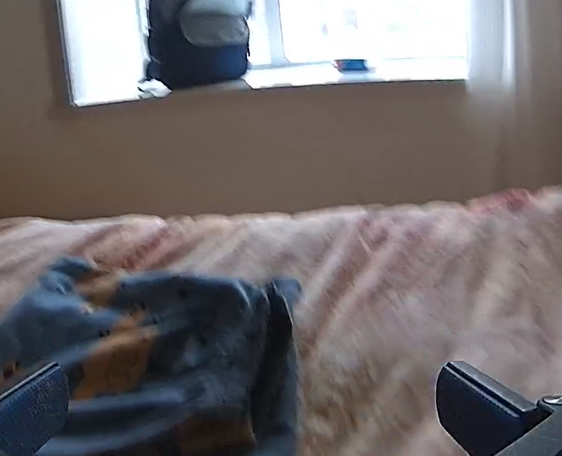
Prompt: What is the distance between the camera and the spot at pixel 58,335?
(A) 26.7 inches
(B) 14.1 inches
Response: B

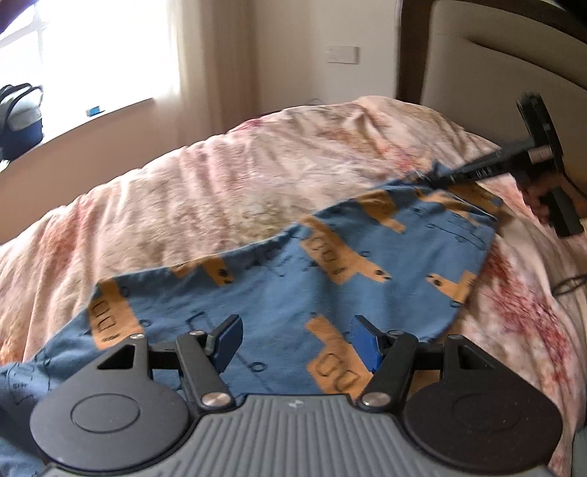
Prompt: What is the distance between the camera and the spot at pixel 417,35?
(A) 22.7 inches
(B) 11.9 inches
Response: A

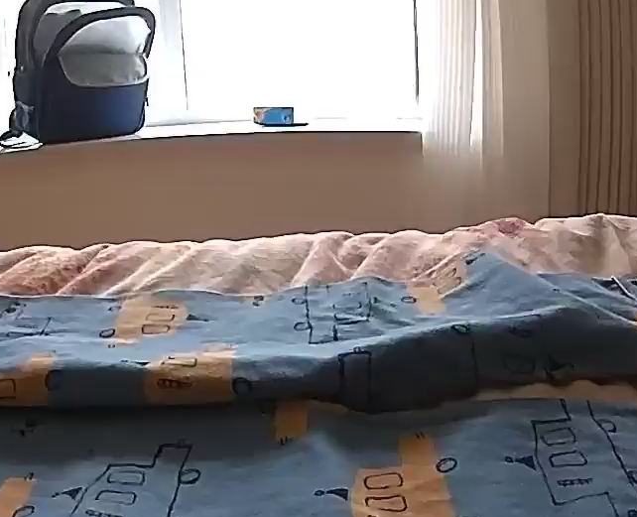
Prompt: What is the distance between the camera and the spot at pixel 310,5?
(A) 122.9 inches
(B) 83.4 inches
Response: B

